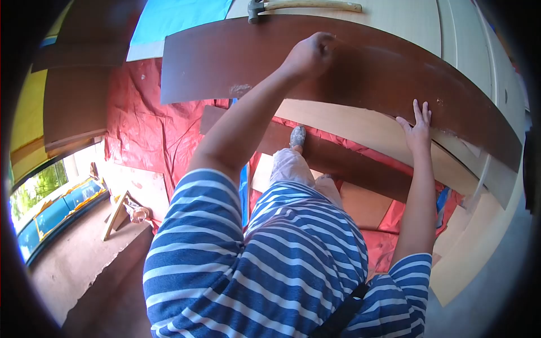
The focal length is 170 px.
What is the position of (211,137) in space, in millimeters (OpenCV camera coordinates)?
(-100, -53, 261)

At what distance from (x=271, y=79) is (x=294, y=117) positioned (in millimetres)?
948

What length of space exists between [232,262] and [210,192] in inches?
3.92

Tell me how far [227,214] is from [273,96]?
212mm

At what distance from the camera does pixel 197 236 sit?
161 millimetres

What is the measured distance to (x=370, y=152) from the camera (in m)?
1.167

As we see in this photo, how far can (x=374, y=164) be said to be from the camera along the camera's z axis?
1.181 m

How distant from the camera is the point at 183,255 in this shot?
0.137 m

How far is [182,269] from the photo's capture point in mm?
124

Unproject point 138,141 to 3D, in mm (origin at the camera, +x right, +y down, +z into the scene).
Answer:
(-1534, -328, 1495)

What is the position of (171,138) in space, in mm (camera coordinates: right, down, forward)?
(-977, -308, 1418)

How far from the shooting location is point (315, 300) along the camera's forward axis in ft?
0.496

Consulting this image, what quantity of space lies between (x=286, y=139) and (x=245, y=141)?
991 millimetres

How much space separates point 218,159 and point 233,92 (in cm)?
24.1

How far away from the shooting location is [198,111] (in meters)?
1.287

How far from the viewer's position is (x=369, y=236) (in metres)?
1.368

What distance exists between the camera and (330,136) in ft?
3.988

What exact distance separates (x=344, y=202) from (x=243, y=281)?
138.1cm
